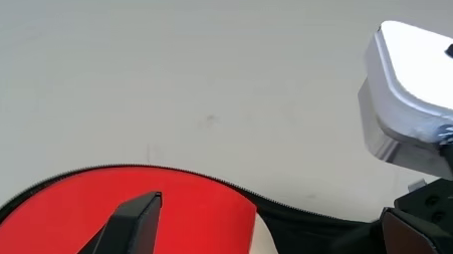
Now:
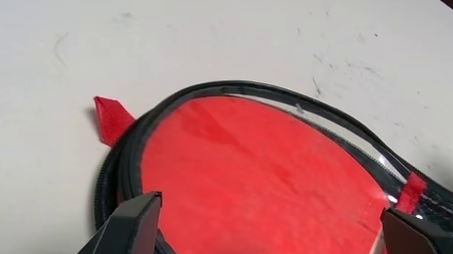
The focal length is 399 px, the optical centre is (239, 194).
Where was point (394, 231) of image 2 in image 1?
on the gripper
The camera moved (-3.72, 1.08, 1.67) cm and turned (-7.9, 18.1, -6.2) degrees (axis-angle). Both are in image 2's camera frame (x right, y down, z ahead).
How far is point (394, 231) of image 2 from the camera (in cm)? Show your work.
In image 1: it moves with the camera, so can't triangulate
Depth by eye ≈ 12.0 cm
